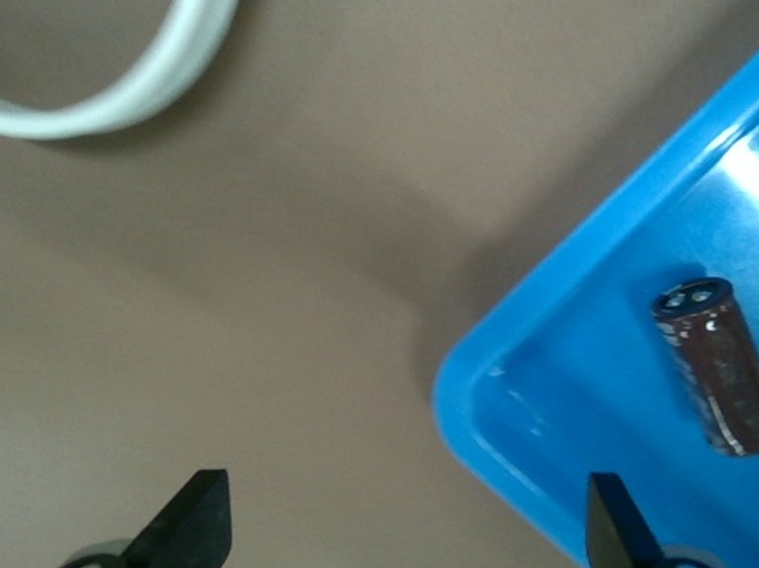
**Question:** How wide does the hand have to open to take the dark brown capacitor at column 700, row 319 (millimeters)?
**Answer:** Approximately 25 mm.

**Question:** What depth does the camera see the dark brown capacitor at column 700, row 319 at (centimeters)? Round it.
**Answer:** About 21 cm from the camera.

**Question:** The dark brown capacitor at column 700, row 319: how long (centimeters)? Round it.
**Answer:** I make the dark brown capacitor at column 700, row 319 about 7 cm.

